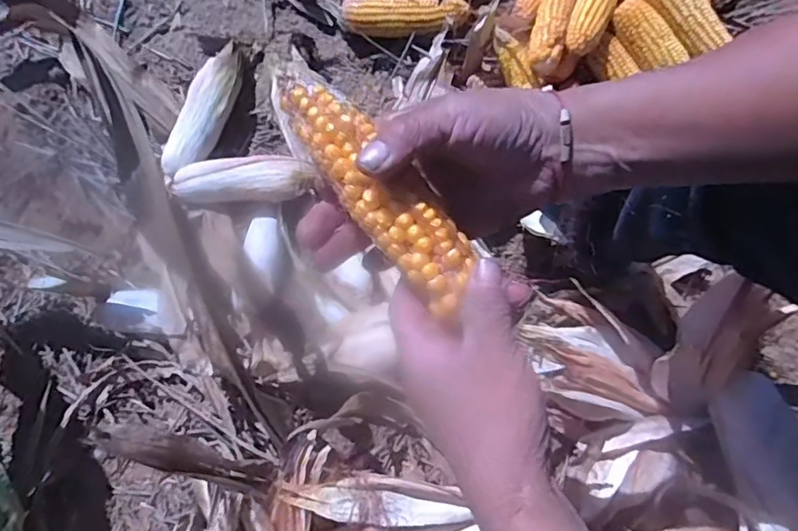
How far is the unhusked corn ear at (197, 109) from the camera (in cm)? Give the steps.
Edges: (230, 41), (172, 177)
Real span ~ 21.6 cm
Span in the image = sqrt((230 - 172)**2 + (177 - 41)**2) = 148 px
Focal length ~ 540 px
Distance = focal length * real span / span in the image = 540 * 21.6 / 148 = 78.8 cm
